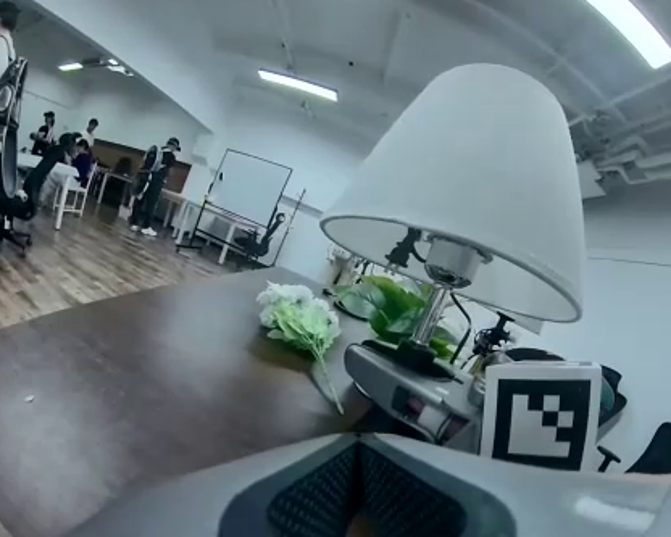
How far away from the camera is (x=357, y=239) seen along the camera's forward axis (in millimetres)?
228

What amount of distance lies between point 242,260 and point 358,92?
3168 millimetres

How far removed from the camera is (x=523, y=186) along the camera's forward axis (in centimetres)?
9.5

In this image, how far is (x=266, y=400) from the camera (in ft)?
0.801

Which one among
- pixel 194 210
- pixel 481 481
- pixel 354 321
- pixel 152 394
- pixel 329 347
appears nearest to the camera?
pixel 481 481

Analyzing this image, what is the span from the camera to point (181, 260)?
2946mm

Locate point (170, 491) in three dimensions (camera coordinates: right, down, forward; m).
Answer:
(-0.052, 0.064, 0.047)

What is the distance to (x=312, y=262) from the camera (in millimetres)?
4216

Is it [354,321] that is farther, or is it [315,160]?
[315,160]

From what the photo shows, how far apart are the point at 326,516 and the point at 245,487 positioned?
3.8cm

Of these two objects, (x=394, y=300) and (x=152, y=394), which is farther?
(x=394, y=300)

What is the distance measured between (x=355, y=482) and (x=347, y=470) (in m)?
0.011

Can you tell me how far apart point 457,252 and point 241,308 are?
429 mm

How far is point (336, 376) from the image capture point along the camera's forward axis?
35.9cm

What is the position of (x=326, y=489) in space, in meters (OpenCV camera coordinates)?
(-0.005, 0.080, 0.067)

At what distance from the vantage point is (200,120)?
3812 mm

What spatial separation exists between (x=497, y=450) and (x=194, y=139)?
573.6 centimetres

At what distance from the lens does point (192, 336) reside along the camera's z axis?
1.012 feet

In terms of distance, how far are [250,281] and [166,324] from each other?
1.339ft

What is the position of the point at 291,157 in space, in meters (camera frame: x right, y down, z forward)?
(-0.788, -1.983, 4.241)

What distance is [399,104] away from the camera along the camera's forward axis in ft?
10.444

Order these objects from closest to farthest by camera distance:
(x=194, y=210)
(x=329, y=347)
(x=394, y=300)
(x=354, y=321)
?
(x=394, y=300)
(x=329, y=347)
(x=354, y=321)
(x=194, y=210)

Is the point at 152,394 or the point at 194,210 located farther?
the point at 194,210
